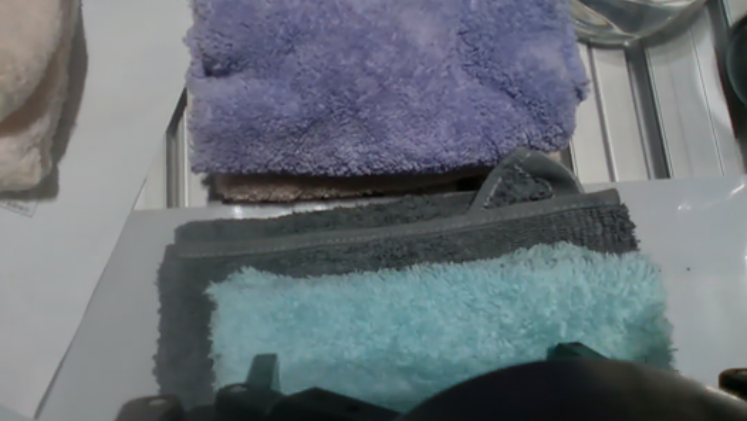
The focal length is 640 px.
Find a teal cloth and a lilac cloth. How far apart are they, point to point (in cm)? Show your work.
Teal cloth: at (382, 334), depth: about 20.6 cm
Lilac cloth: at (369, 74), depth: about 24.3 cm
Offset across the image: about 9.1 cm
Depth offset = 24.3 - 20.6 = 3.7 cm
Distance = sqrt(offset across the image^2 + depth offset^2) = sqrt(9.1^2 + 3.7^2) = 9.8 cm
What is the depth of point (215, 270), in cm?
22.8
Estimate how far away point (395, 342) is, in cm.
20.6
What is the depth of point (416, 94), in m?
0.25
